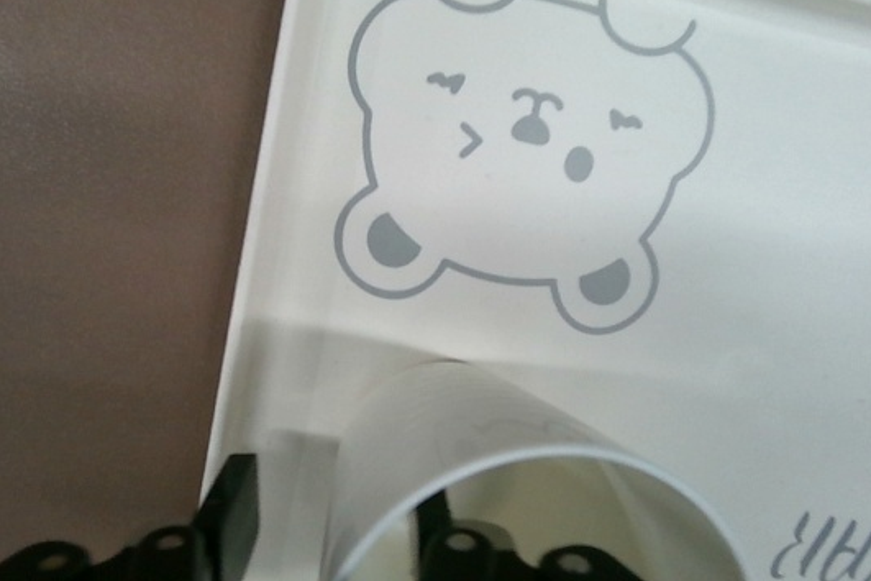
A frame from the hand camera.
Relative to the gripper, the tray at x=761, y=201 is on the right.
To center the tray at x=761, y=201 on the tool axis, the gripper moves 4.9 in right and 3.2 in up.
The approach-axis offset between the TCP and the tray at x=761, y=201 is 1.0 in.
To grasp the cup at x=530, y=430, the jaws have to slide right.
